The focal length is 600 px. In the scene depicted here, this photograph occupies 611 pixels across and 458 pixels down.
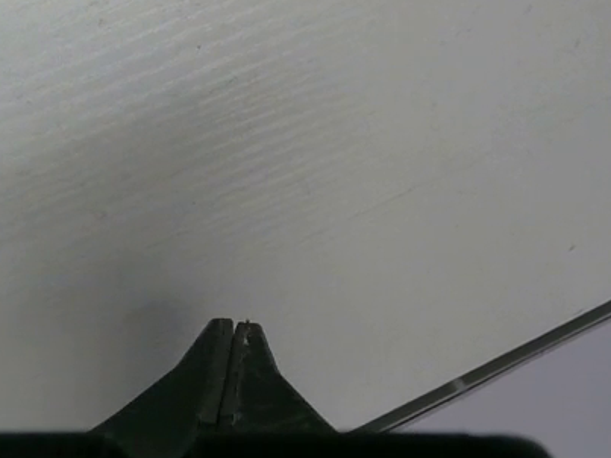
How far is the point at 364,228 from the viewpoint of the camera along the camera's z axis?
0.222 meters

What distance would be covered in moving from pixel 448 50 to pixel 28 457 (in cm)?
20.4

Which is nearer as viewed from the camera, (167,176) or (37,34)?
(37,34)

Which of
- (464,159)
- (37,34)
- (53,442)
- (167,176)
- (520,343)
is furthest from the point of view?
(520,343)

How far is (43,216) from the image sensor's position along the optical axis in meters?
0.182

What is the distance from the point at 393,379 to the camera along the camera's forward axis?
251mm

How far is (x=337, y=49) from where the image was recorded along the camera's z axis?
0.649ft

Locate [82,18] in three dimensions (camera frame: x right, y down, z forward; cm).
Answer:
(-6.4, -6.0, 17.0)

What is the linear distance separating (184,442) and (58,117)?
13.2cm

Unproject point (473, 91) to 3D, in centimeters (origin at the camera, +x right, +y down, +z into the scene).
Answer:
(5.9, -4.8, 22.0)

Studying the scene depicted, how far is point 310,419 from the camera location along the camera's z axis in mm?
86

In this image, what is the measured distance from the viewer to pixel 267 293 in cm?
21.7

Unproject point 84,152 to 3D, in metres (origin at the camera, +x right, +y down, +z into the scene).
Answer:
(-0.068, -0.024, 0.181)

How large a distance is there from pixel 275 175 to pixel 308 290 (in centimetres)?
4.7

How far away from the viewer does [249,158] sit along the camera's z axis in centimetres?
19.9

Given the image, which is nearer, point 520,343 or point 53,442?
point 53,442

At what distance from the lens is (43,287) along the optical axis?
18.9 centimetres

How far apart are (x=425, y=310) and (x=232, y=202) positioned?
9.4 centimetres

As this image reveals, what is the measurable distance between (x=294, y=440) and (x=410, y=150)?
0.634 feet

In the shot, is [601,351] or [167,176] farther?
[601,351]

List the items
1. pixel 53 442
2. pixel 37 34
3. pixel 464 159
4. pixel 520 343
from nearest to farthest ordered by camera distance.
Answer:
pixel 53 442
pixel 37 34
pixel 464 159
pixel 520 343

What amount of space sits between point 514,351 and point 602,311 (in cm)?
4.7

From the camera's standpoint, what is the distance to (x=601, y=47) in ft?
0.759
